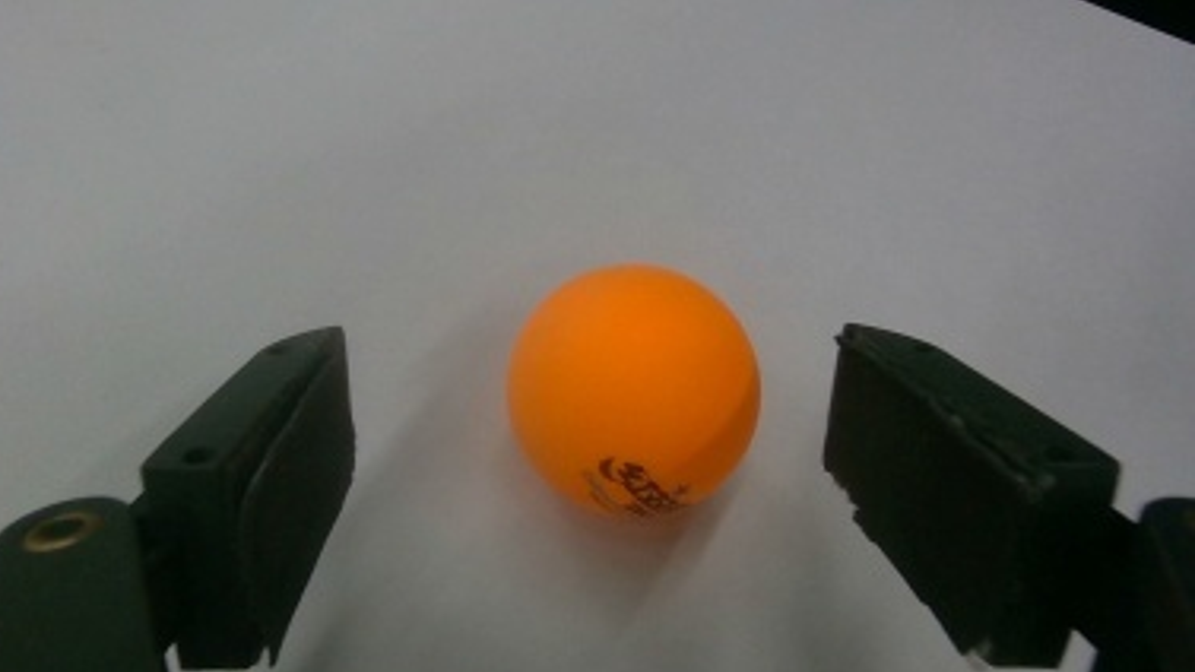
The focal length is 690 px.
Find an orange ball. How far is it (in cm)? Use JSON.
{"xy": [632, 385], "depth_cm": 9.5}
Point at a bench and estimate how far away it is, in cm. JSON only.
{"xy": [166, 137], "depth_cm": 15.8}
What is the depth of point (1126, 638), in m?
0.06
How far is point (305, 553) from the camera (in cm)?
7.9
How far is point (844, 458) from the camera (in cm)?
9.2
